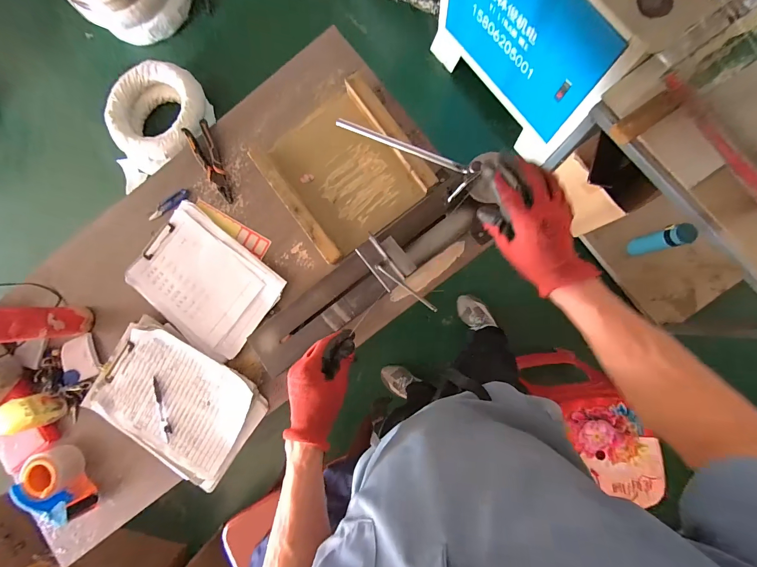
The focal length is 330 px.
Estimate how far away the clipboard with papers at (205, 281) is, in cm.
71.4
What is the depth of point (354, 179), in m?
0.645
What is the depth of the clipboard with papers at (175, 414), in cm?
68.3
